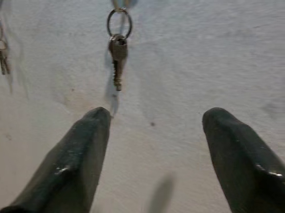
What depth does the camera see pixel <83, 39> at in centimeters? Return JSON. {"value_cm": 19.3}
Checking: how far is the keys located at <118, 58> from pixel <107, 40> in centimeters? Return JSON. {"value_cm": 2.7}
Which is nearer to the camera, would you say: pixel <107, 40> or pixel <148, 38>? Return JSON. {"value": "pixel <148, 38>"}
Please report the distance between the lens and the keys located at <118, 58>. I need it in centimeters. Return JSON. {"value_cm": 16.2}
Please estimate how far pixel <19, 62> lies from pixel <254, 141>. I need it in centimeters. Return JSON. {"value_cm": 33.0}
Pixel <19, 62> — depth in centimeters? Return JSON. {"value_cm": 28.3}
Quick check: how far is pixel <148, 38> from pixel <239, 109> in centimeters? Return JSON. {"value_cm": 9.0}
